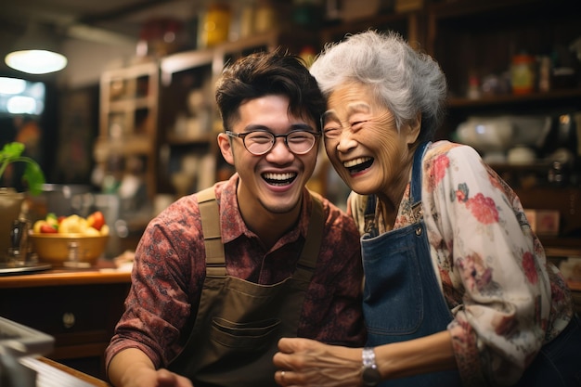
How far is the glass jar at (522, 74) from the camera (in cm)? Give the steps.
Endpoints: (522, 53), (522, 94)
True size: about 22.8 cm
Apparent size = 94 - 53 = 41 px
Focal length: about 580 px
Depth = focal length * true size / apparent size = 580 * 22.8 / 41 = 322.5 cm
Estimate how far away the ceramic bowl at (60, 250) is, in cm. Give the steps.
Endpoints: (30, 238), (108, 238)
True size: about 30.5 cm
Apparent size = 108 - 30 = 78 px
Depth = focal length * true size / apparent size = 580 * 30.5 / 78 = 226.8 cm
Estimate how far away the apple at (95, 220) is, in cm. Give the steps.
Endpoints: (91, 213), (100, 229)
True size: about 7.6 cm
Apparent size = sqrt((100 - 91)^2 + (229 - 213)^2) = 18 px
Depth = focal length * true size / apparent size = 580 * 7.6 / 18 = 244.9 cm
